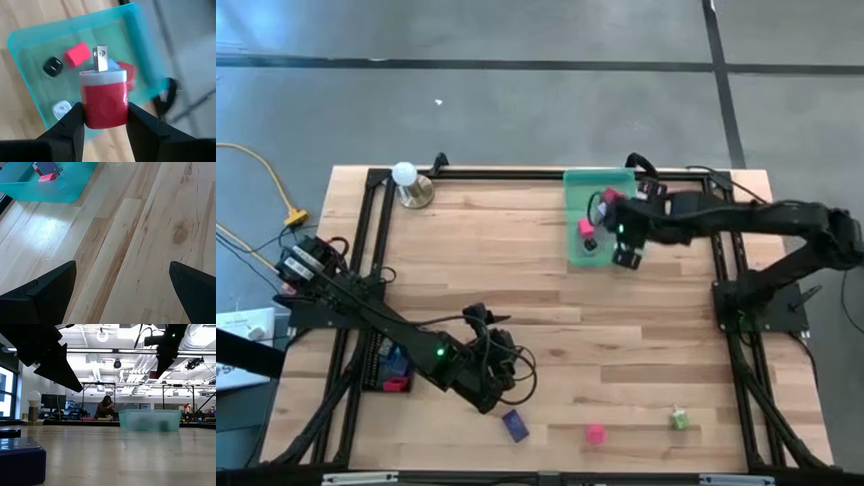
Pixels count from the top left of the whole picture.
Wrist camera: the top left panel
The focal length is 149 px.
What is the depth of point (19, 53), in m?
0.253
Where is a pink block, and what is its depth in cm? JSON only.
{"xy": [76, 54], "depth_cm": 26.0}
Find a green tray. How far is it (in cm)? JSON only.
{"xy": [22, 50], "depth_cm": 25.5}
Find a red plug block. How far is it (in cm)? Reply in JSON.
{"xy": [103, 99], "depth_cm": 8.8}
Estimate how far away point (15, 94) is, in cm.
24.6
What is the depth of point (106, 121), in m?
0.089
